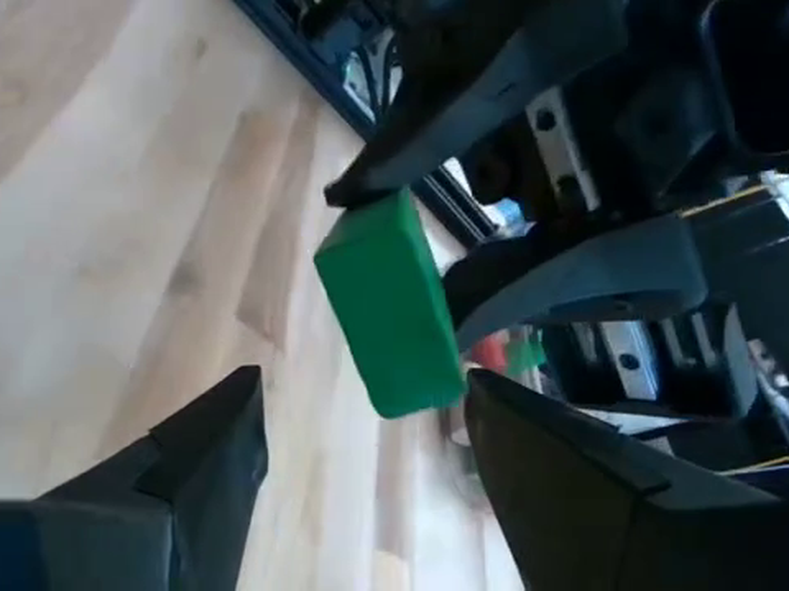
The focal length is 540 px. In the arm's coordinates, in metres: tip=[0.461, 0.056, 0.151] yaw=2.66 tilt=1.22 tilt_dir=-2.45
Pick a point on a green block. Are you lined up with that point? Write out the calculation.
Green block: at (400, 380)
Where the gripper would land if lowered straight down: (48, 534)
Gap right in the image ~ 0.012 m
Gap up in the image ~ 0.009 m
Image right, in the arm's axes = (cos(yaw), sin(yaw)) = (cos(2.66), sin(2.66)) = (-0.886, 0.463)
Image up, in the arm's axes = (-sin(yaw), cos(yaw)) = (-0.463, -0.886)
Move = gap right * image right + gap up * image up = 0.012 * (-0.886, 0.463) + 0.009 * (-0.463, -0.886) = (-0.015, -0.002) m
New position = tip + move = (0.461, 0.056) + (-0.015, -0.002) = (0.446, 0.054) m
Length of the move = sqrt((-0.015)**2 + (-0.002)**2) = 0.015 m
Lined up (within 0.02 m)? 0.015 < 0.02, so yes
